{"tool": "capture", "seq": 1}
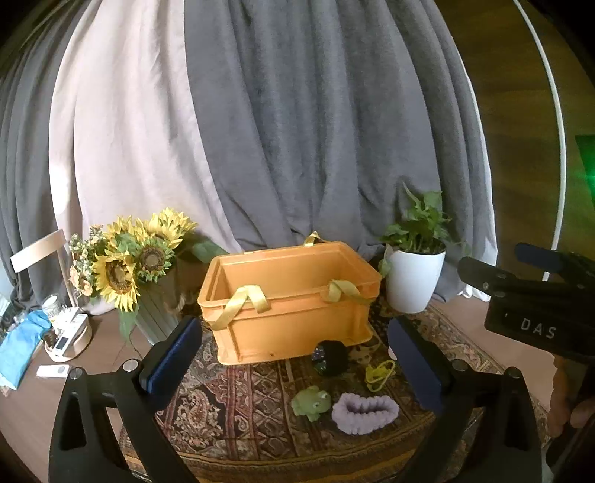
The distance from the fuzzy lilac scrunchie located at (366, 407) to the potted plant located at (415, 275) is 29.1 centimeters.
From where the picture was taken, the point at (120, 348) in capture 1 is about 37.9 centimeters away.
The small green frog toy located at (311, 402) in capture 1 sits 25.5 centimeters from the camera.
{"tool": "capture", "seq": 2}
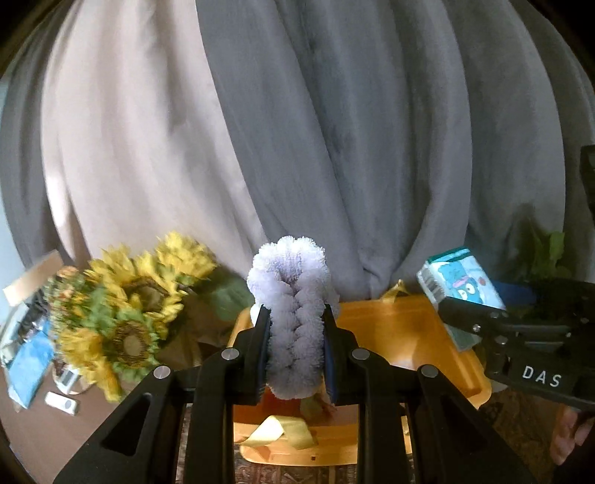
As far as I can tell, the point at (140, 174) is 29.9 centimeters from the camera.
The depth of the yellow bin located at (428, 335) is 28.4 centimeters.
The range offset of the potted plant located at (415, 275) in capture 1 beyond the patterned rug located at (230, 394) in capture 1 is 11.6 centimeters.
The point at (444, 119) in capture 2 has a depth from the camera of 18.0 centimeters.
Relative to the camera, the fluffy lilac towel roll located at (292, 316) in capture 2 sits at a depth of 10.1 centimeters.
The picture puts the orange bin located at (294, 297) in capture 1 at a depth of 33.6 centimeters.
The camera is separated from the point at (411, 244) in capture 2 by 29.6 centimeters.
